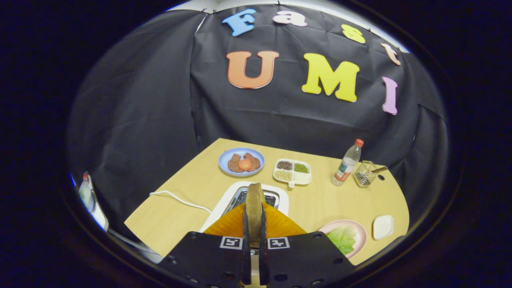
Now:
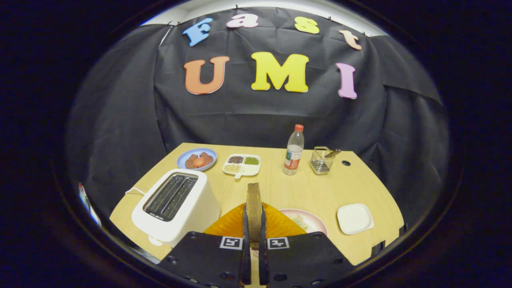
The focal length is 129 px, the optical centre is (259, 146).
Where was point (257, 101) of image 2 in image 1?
[305, 104]
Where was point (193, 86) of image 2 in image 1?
[237, 78]
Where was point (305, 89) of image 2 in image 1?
[354, 99]
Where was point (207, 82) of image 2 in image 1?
[254, 76]
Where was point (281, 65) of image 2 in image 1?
[333, 70]
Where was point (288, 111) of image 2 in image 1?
[335, 119]
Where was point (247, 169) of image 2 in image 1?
[298, 177]
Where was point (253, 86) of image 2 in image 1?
[304, 88]
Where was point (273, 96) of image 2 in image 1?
[322, 101]
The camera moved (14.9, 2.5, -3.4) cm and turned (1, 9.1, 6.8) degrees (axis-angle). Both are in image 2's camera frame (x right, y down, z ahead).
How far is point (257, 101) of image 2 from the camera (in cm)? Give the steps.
Same point in image 1: (305, 104)
Lens distortion: too large to triangulate
Depth ~ 75.6 cm
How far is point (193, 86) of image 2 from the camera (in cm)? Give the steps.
Same point in image 1: (237, 78)
Lens distortion: too large to triangulate
Depth ~ 68.4 cm
